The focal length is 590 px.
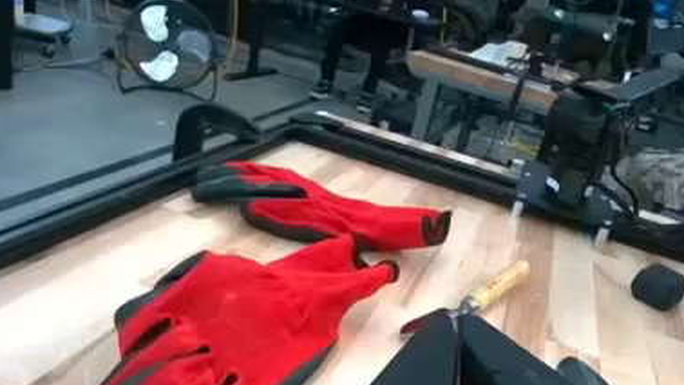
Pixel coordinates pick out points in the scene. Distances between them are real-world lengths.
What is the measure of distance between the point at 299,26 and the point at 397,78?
77.1cm

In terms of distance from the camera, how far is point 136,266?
434 mm

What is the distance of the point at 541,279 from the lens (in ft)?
1.756

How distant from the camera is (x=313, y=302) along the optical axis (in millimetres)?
376

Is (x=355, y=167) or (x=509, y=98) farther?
(x=509, y=98)

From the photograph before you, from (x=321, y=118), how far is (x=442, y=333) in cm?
76.9

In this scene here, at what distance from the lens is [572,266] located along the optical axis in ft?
1.892

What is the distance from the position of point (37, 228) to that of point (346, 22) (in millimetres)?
3648

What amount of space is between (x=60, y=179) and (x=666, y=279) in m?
2.308

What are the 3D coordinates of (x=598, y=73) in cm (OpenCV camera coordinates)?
(27.7, -12.9, 62.0)

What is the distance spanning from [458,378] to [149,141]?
2.989m

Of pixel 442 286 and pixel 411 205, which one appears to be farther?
pixel 411 205

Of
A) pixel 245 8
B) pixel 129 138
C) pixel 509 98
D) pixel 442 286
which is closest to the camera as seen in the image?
pixel 442 286

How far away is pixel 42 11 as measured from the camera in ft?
13.410

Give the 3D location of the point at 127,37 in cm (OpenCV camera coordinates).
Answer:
(-117.6, -85.5, 347.3)

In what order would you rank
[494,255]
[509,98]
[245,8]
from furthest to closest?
[245,8] > [509,98] > [494,255]

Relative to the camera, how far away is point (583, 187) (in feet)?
2.243

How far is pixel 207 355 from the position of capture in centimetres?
30.1

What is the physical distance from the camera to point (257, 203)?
20.82 inches

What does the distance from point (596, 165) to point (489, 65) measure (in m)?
1.290

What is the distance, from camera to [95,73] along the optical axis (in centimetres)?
383.0

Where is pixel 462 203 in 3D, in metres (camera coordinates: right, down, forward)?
(0.144, 0.013, 0.689)

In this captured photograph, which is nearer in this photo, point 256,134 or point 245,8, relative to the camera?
point 256,134
